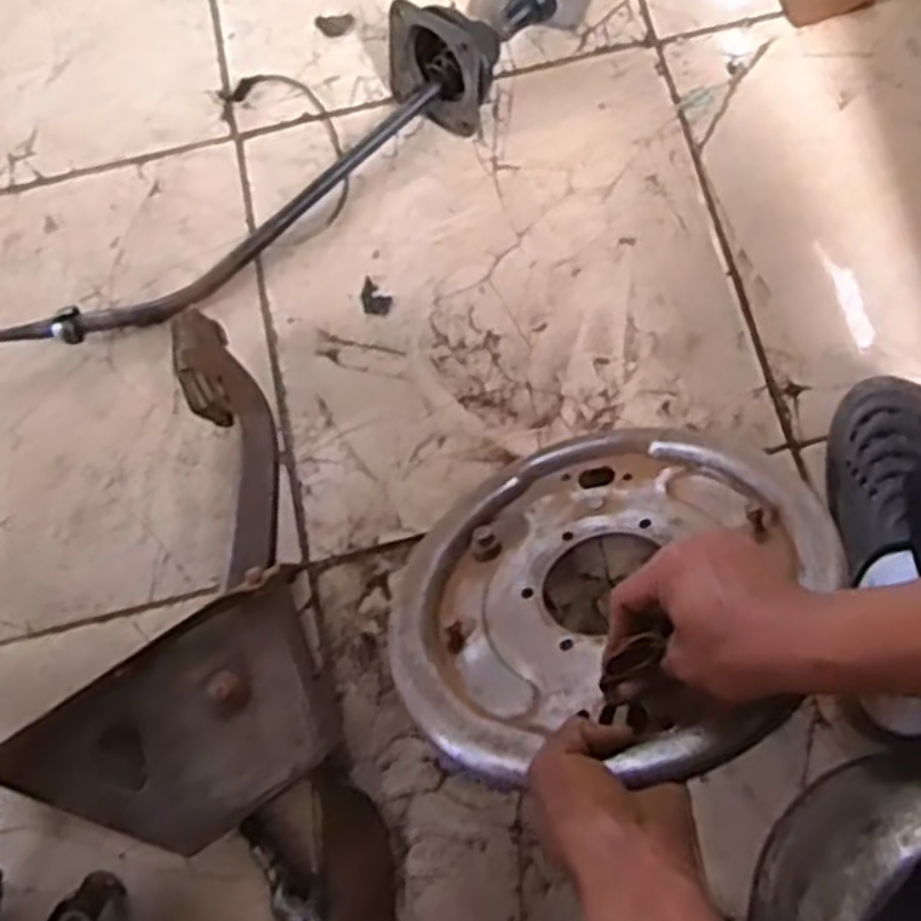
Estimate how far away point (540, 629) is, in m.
0.624
